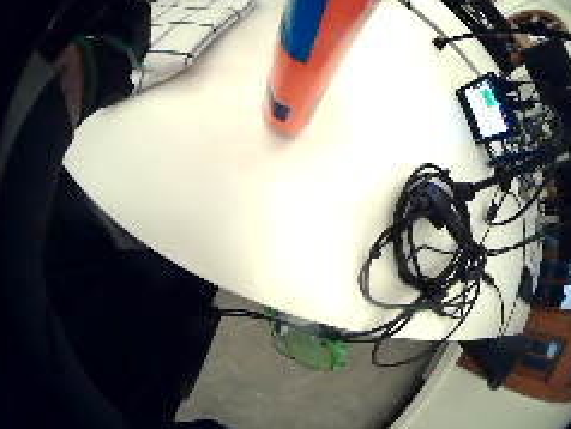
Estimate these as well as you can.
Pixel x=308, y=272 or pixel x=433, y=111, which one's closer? Pixel x=308, y=272
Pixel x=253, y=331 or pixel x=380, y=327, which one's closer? Pixel x=380, y=327
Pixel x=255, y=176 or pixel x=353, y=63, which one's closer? Pixel x=255, y=176
